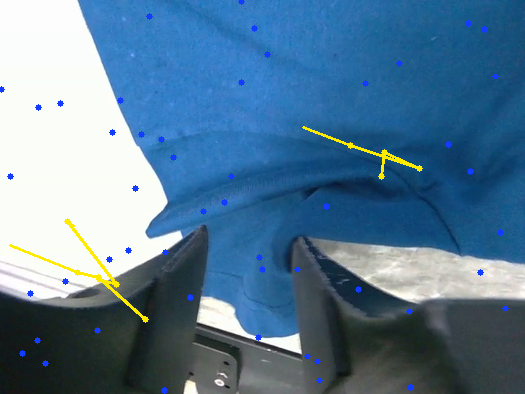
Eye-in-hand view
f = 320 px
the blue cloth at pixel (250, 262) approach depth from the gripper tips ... 1.2 inches
